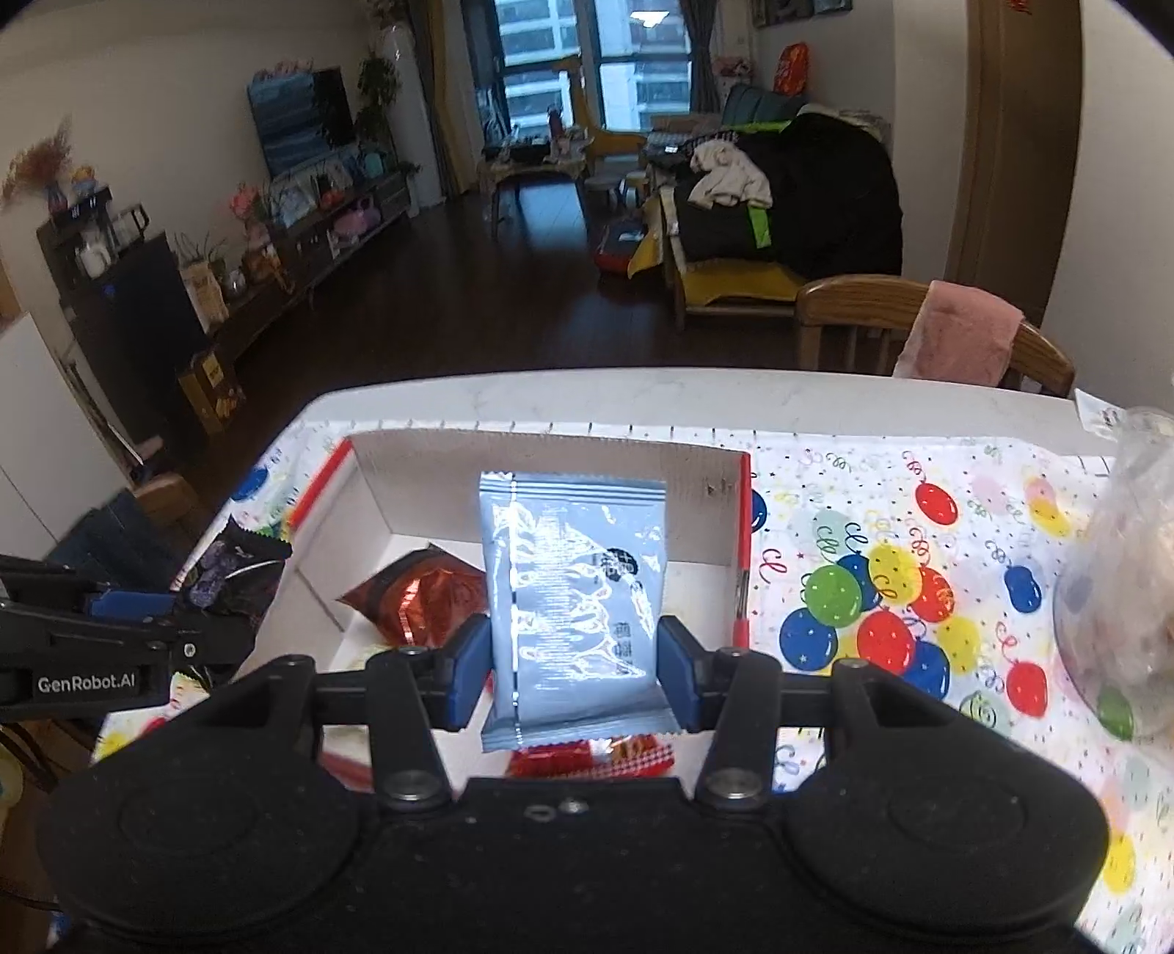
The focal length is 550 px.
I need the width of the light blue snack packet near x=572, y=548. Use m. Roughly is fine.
0.05
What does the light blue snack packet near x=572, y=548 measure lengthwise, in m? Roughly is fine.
0.07
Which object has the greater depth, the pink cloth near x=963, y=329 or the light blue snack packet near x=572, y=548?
pink cloth
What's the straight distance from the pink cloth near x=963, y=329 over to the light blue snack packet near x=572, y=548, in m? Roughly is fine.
0.76
